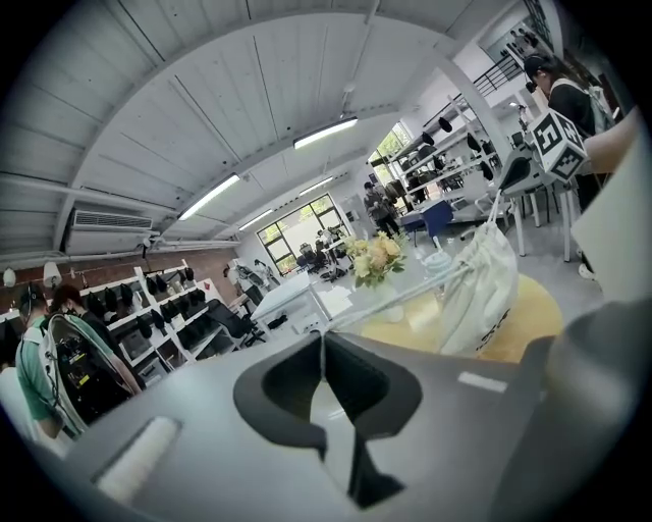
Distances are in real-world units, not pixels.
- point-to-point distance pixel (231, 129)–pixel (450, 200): 3.72 m
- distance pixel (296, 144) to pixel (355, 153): 2.94 m
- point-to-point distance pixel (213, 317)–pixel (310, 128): 3.76 m
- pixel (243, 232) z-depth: 4.82 m
